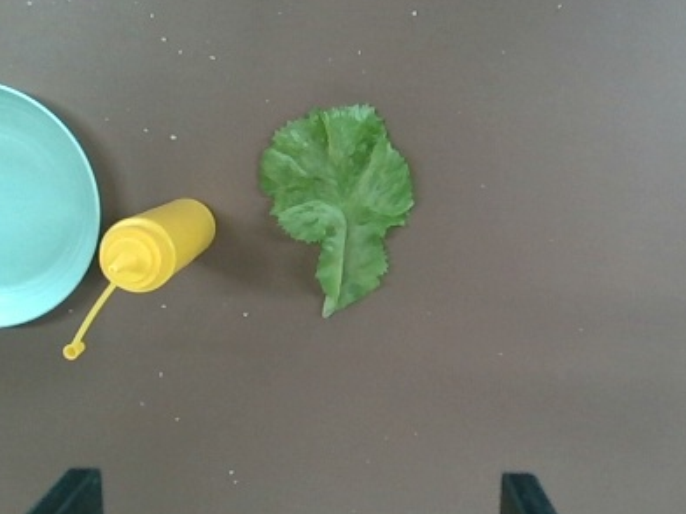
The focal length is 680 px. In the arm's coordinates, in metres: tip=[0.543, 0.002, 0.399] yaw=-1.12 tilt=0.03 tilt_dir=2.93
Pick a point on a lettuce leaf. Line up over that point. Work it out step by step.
Lettuce leaf: pixel (335, 177)
Going straight down, the gripper lands at: (343, 249)
Error right in the image ≈ -0.005 m
Error up in the image ≈ 0.058 m
Image right, in the arm's axes = (cos(yaw), sin(yaw)) = (cos(-1.12), sin(-1.12)) = (0.436, -0.900)
Image up, in the arm's axes = (-sin(yaw), cos(yaw)) = (0.900, 0.436)
Move = error right * image right + error up * image up = -0.005 * (0.436, -0.900) + 0.058 * (0.900, 0.436) = (0.050, 0.030) m
New position = tip + move = (0.543, 0.002) + (0.050, 0.030) = (0.593, 0.032) m
Distance to move = sqrt(0.050^2 + 0.030^2) = 0.058 m
Lined up before the move (within 0.02 m)? 0.058 >= 0.02, so no
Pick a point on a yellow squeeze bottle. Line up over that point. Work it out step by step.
Yellow squeeze bottle: pixel (147, 247)
Going straight down, the gripper lands at: (343, 249)
Error right in the image ≈ -0.114 m
Error up in the image ≈ 0.024 m
Image right, in the arm's axes = (cos(yaw), sin(yaw)) = (cos(-1.12), sin(-1.12)) = (0.436, -0.900)
Image up, in the arm's axes = (-sin(yaw), cos(yaw)) = (0.900, 0.436)
Move = error right * image right + error up * image up = -0.114 * (0.436, -0.900) + 0.024 * (0.900, 0.436) = (-0.028, 0.113) m
New position = tip + move = (0.543, 0.002) + (-0.028, 0.113) = (0.515, 0.115) m
Distance to move = sqrt((-0.028)^2 + 0.113^2) = 0.116 m
Lined up before the move (within 0.02 m)? 0.116 >= 0.02, so no
